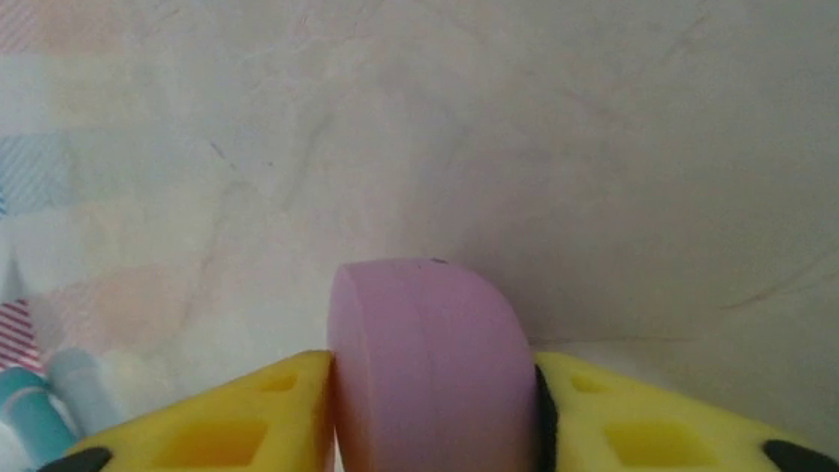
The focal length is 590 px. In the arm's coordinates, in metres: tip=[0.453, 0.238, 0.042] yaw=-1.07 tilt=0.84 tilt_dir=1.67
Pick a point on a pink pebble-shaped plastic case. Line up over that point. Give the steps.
Pink pebble-shaped plastic case: at (432, 340)
Going straight down, the gripper lands at: (433, 384)
Offset right in the picture ≈ 0.008 m
Offset up in the picture ≈ 0.013 m
Picture right, in the arm's axes = (cos(yaw), sin(yaw)) = (cos(-1.07), sin(-1.07)) = (0.480, -0.877)
Picture up, in the arm's axes = (-sin(yaw), cos(yaw)) = (0.877, 0.480)
Move = offset right × picture right + offset up × picture up = 0.008 × (0.480, -0.877) + 0.013 × (0.877, 0.480) = (0.015, -0.001) m
Target = tip + move = (0.453, 0.238) + (0.015, -0.001) = (0.468, 0.237) m
Length of the move = √(0.015² + (-0.001)²) = 0.015 m
Lined up already (within 0.02 m)? 0.015 < 0.02, so yes
